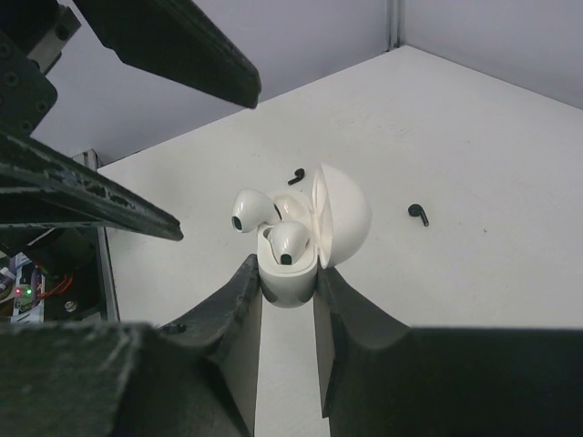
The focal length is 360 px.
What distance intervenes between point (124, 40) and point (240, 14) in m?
0.635

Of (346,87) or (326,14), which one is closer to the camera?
(346,87)

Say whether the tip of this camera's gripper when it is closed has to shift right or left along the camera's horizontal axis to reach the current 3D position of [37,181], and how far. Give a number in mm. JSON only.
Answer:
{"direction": "left", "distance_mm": 67}

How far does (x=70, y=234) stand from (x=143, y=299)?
0.131m

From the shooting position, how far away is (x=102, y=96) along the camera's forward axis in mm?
657

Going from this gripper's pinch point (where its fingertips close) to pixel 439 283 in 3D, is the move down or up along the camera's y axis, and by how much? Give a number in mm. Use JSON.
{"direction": "down", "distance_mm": 47}

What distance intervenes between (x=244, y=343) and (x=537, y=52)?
0.709m

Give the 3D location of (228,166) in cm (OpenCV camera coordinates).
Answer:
(-10.5, -8.9, 57.6)

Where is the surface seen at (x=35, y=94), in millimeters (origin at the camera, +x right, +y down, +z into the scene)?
(-101, -50, 137)

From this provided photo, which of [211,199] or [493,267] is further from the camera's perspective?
[211,199]

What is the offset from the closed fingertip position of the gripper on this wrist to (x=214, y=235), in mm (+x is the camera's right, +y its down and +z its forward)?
(-103, 1, 321)

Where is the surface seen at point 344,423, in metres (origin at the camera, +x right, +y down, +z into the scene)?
(0.011, 0.043, 0.074)

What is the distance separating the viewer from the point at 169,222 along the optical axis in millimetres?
111

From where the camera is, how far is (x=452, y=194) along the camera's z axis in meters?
0.451

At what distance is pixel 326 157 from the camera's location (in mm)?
549

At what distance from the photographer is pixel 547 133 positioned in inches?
19.77

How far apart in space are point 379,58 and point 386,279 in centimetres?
57.3

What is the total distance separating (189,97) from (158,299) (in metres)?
0.473

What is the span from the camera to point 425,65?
0.709m

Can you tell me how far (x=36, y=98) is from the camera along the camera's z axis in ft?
0.453

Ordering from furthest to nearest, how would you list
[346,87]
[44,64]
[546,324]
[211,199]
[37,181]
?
[346,87] → [211,199] → [546,324] → [44,64] → [37,181]

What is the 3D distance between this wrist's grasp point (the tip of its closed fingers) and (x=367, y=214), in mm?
46

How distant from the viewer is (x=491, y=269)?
0.367 meters

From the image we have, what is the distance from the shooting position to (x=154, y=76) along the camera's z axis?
0.676m

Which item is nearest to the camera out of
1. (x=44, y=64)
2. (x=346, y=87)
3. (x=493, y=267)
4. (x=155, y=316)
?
(x=44, y=64)

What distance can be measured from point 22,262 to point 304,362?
43.3cm

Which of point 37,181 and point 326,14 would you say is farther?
point 326,14
